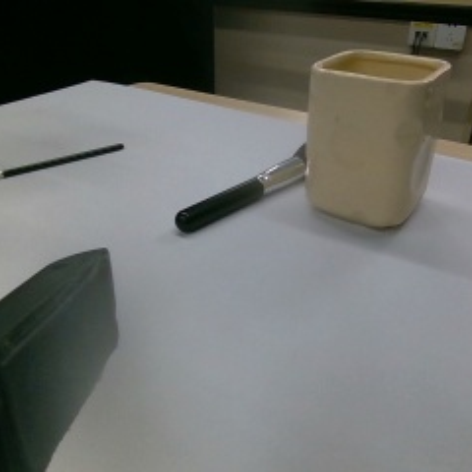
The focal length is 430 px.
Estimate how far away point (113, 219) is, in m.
0.331
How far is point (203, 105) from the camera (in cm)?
57.2
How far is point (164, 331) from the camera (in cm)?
23.5
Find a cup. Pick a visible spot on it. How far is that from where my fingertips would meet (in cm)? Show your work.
Where the fingertips would meet: pixel (312, 259), depth ≈ 11.2 cm
Cup: pixel (376, 91), depth ≈ 26.3 cm
Forward = object depth − fingertip depth = 26.3 − 11.2 = 15.1 cm
Right of the fingertips ≈ 5.2 cm
Down from the fingertips ≈ -9.5 cm
Total distance = √(forward² + right² + down²) = √(15.1² + 5.2² + (-9.5)²) = 18.6 cm
